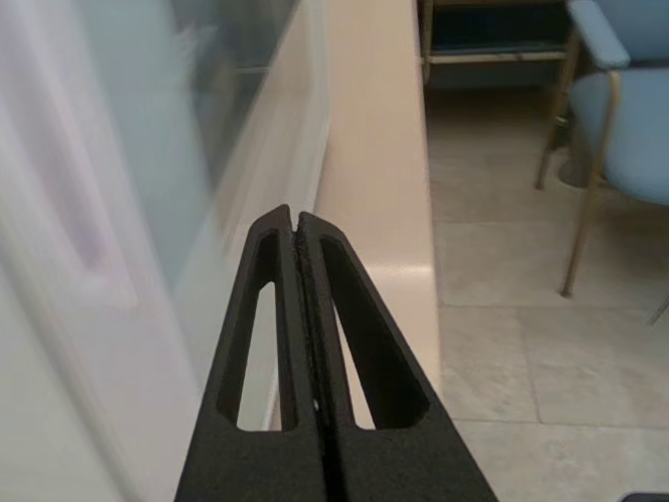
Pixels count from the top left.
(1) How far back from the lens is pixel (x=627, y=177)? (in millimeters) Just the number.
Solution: 1432
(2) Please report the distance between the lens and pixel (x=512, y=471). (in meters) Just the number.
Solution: 1.334
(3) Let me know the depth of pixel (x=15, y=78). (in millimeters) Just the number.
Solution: 135
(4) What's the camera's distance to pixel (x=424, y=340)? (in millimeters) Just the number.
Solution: 409
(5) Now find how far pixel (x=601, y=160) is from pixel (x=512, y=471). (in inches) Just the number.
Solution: 26.7
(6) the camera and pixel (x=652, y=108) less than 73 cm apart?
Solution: no
